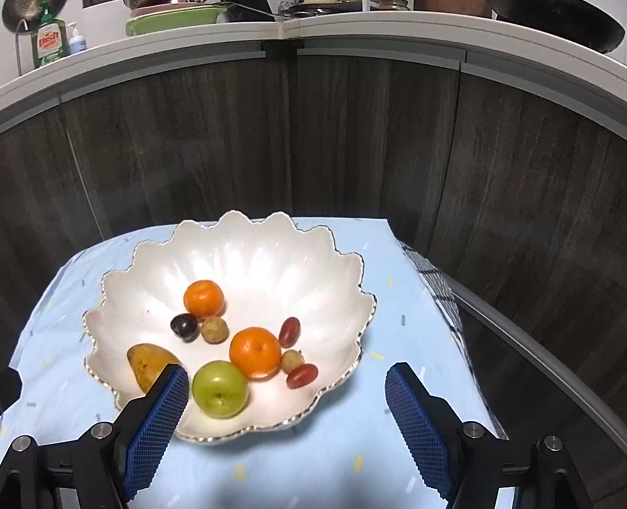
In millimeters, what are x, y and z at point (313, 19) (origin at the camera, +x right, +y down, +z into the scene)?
(10, -414, 427)

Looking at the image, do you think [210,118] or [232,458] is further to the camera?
[210,118]

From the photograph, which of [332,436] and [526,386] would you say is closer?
[332,436]

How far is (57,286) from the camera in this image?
1.149 feet

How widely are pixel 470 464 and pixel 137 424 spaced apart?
0.294 feet

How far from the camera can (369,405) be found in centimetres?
25.0

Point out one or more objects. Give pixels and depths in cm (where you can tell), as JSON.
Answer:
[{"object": "wok", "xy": [553, 13]}, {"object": "light blue cloth", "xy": [332, 465], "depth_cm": 20.6}, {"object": "green apple", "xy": [220, 389], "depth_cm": 21.5}, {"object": "white counter", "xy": [332, 31], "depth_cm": 41.4}, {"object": "dark plum", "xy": [184, 327], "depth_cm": 28.6}, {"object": "yellow-brown mango", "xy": [147, 364], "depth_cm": 22.1}]

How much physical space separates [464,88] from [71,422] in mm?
590

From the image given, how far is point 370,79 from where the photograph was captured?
430 millimetres

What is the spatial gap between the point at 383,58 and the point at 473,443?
48.3cm

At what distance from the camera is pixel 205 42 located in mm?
426

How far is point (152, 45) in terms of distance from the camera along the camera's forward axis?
0.371 meters

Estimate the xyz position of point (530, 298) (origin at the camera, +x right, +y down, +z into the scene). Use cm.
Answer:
(30.4, 5.2, 34.8)

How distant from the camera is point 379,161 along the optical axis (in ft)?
1.618

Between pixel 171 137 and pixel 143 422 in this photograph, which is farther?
pixel 171 137

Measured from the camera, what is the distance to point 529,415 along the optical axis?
0.375m

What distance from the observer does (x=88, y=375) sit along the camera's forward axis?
250 mm

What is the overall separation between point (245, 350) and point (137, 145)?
431mm
